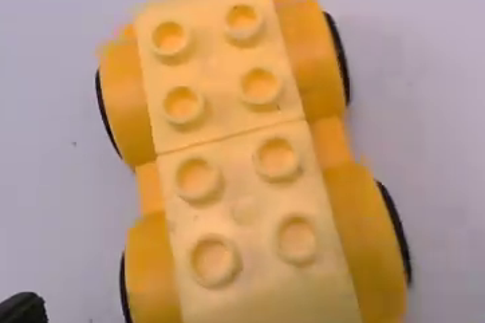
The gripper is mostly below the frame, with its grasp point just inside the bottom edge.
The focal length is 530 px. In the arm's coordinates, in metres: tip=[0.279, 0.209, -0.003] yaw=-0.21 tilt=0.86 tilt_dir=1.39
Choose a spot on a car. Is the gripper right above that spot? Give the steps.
Car: at (255, 241)
Going straight down, the gripper lands at: (301, 319)
Gap right in the picture ≈ -0.008 m
Gap up in the picture ≈ 0.014 m
Picture right, in the arm's axes = (cos(yaw), sin(yaw)) = (cos(-0.21), sin(-0.21)) = (0.978, -0.208)
Picture up, in the arm's axes = (-sin(yaw), cos(yaw)) = (0.208, 0.978)
Move = gap right · picture right + gap up · picture up = -0.008 · (0.978, -0.208) + 0.014 · (0.208, 0.978) = (-0.005, 0.015) m
New position = tip + move = (0.279, 0.209) + (-0.005, 0.015) = (0.274, 0.224) m
Distance to move = √((-0.005)² + 0.015²) = 0.016 m
Lined up (within 0.02 m)? 0.016 < 0.02, so yes
